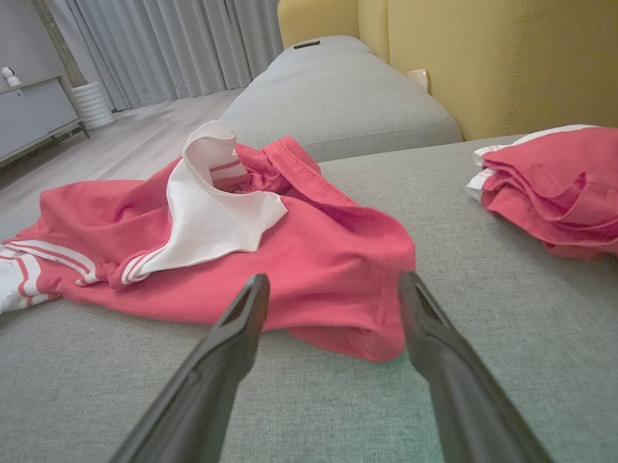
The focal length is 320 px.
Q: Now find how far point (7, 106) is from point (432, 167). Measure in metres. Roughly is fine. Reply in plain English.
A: ~2.80 m
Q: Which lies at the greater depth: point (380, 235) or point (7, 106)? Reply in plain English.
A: point (7, 106)
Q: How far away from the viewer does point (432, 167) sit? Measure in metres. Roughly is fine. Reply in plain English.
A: Approximately 0.33 m.
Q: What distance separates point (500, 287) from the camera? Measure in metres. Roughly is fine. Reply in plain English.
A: Depth: 0.18 m.
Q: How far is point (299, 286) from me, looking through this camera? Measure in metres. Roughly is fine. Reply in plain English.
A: Point (299, 286) sits about 0.16 m away.
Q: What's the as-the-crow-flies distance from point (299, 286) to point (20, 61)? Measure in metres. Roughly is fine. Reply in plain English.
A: Straight line: 3.64 m.
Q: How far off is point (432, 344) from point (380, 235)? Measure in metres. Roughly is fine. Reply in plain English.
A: They're about 0.11 m apart.
